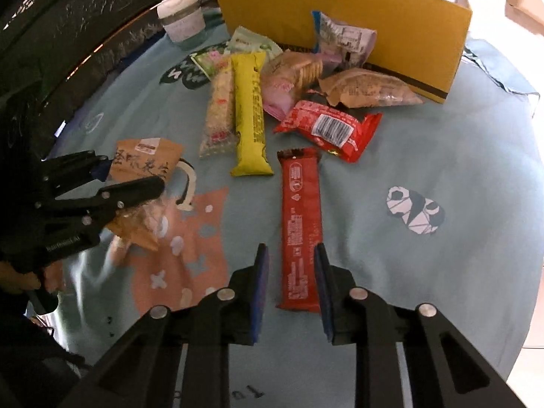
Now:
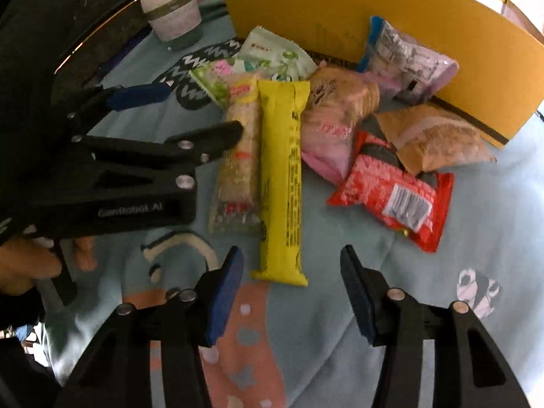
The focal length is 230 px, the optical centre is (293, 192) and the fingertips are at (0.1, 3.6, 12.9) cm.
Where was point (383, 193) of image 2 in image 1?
[311, 119]
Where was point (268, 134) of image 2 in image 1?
[238, 82]
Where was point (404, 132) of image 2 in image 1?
[334, 84]
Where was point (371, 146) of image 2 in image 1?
[308, 95]
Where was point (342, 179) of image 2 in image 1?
[285, 116]
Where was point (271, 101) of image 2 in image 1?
[240, 64]
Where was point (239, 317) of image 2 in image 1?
[202, 216]
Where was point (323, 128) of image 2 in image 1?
[274, 86]
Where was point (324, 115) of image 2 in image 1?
[277, 79]
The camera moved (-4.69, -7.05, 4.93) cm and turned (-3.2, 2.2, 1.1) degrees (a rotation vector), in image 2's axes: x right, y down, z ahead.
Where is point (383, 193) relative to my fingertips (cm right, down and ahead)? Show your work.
Match in image 1: (311, 119)
Lens distortion: small
Corrected for the turn = (311, 119) rotated by (3.2, -2.2, -1.1) degrees = (301, 105)
Disparity in y = 105 - 193 = -88 px
Pixels from centre = 105 - 192 = -87 px
Depth = (focal length · move down - pixels from centre · move ahead) / disparity = (230 · (-7.05) - (-87) · 4.93) / (-88) = (-1621.5 - (-428.91)) / (-88) = -1192.59 / (-88) = 13.6 cm
Right of the camera ≈ 5.6 cm
Down from the camera ≈ 0.1 cm
Offset = (right, down, depth) - fingertips = (5.6, 0.1, 13.6) - (0.1, 3.6, 12.9) = (5.5, -3.5, 0.7) cm
Would the fingertips close on that exact spot? no
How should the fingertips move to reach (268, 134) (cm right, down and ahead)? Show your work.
Match in image 1: (238, 82)
Lens distortion: too large to triangulate
Estimated depth ≈ 13.5 cm
Right of the camera = (x - centre x) · depth / focal length = (268 - 293) · 13.5 / 230 = -1.5 cm
Down from the camera = (y - centre y) · depth / focal length = (134 - 192) · 13.5 / 230 = -3.4 cm
Offset = (right, down, depth) - fingertips = (-1.5, -3.4, 13.5) - (0.1, 3.6, 12.9) = (-1.6, -7.0, 0.6) cm
Would the fingertips close on that exact spot? no
